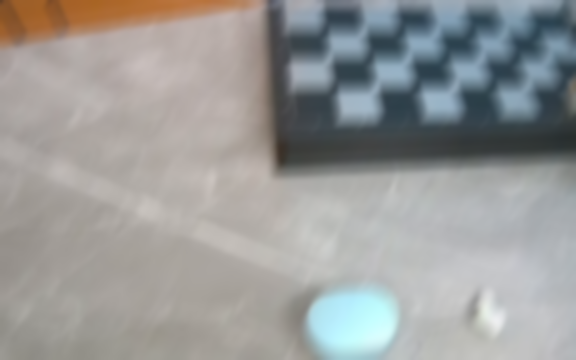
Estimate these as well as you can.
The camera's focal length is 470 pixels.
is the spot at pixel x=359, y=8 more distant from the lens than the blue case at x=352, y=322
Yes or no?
yes

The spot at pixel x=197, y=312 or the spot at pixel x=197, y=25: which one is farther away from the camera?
the spot at pixel x=197, y=25

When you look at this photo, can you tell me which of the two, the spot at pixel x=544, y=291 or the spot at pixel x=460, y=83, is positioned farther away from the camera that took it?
the spot at pixel x=460, y=83

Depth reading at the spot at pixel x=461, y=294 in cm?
32 cm

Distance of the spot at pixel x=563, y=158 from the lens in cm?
40 cm

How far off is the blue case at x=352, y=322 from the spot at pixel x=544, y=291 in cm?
16 cm

